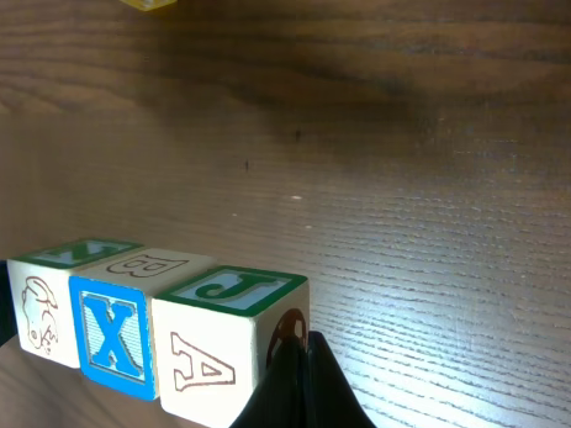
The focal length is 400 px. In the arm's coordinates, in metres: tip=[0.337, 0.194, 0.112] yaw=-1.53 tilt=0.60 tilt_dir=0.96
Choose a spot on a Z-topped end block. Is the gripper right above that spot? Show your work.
Z-topped end block: pixel (42, 270)
Where the gripper would land: (407, 274)
Gap right in the image ≈ -0.074 m
Gap up in the image ≈ 0.018 m
Image right, in the arm's axes = (cos(yaw), sin(yaw)) = (cos(-1.53), sin(-1.53)) = (0.041, -0.999)
Image up, in the arm's axes = (-sin(yaw), cos(yaw)) = (0.999, 0.041)
Move = gap right × image right + gap up × image up = -0.074 × (0.041, -0.999) + 0.018 × (0.999, 0.041) = (0.015, 0.075) m
Goal = tip + move = (0.337, 0.194) + (0.015, 0.075) = (0.352, 0.269) m
Length of the move = √(0.015² + 0.075²) = 0.076 m
Lined up (within 0.02 m)? 0.076 ≥ 0.02, so no
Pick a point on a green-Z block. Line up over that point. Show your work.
Green-Z block: pixel (234, 290)
Where the gripper would land: (407, 274)
Gap right in the image ≈ -0.016 m
Gap up in the image ≈ 0.017 m (measured parallel to the ground, though from here the point appears below the landing spot)
Image right, in the arm's axes = (cos(yaw), sin(yaw)) = (cos(-1.53), sin(-1.53)) = (0.041, -0.999)
Image up, in the arm's axes = (-sin(yaw), cos(yaw)) = (0.999, 0.041)
Move = gap right × image right + gap up × image up = -0.016 × (0.041, -0.999) + 0.017 × (0.999, 0.041) = (0.016, 0.017) m
Goal = tip + move = (0.337, 0.194) + (0.016, 0.017) = (0.353, 0.211) m
Length of the move = √(0.016² + 0.017²) = 0.023 m
Lined up before the move (within 0.02 m)? 0.023 ≥ 0.02, so no
